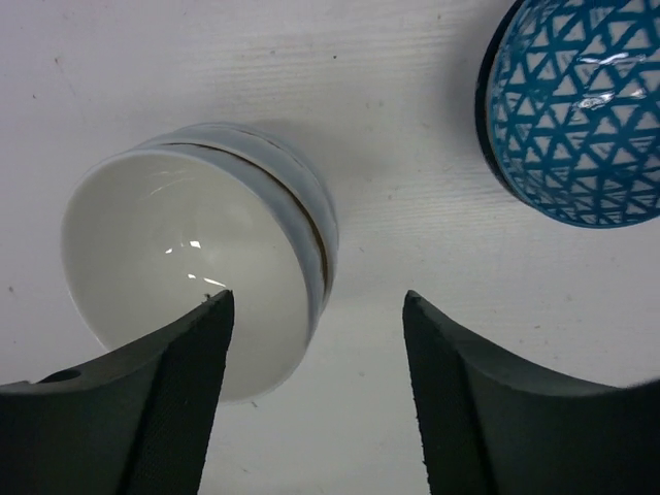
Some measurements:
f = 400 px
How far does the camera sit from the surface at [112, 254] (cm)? 18.4 cm
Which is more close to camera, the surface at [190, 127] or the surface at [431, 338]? The surface at [431, 338]
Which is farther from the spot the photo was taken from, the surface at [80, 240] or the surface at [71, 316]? The surface at [71, 316]
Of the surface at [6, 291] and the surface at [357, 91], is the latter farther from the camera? Nope
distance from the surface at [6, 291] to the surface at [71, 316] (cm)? 5.3 cm
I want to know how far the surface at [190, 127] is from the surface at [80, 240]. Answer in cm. 10.9 cm
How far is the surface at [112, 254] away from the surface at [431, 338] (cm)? 15.1 cm
